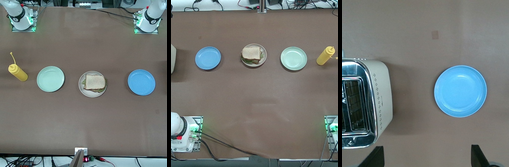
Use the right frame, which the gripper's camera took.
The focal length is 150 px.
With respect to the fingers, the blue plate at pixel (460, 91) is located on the right.
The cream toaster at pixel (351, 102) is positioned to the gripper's left.
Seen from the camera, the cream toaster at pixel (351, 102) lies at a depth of 40 centimeters.
